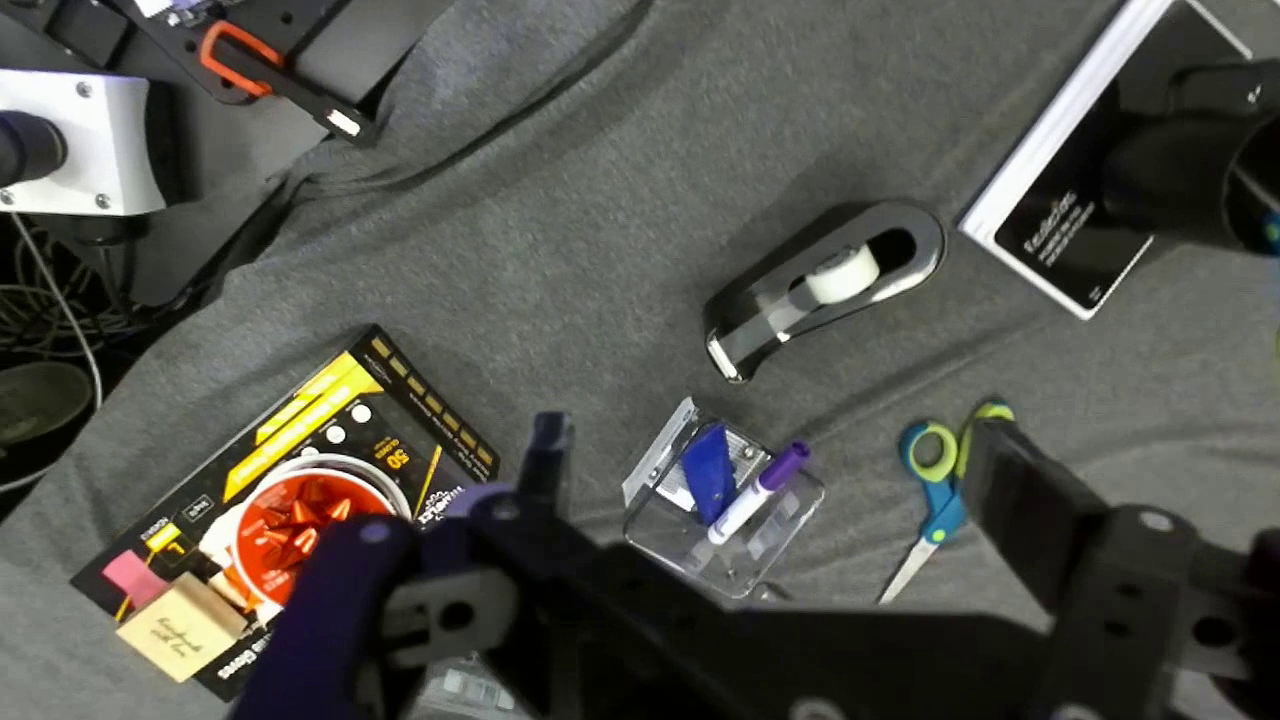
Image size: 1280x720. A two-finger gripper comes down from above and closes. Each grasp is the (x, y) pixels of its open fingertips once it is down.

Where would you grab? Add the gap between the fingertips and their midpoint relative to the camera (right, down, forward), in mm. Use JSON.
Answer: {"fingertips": [[782, 236], [836, 328]], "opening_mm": 74, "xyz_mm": [111, -52, 479]}

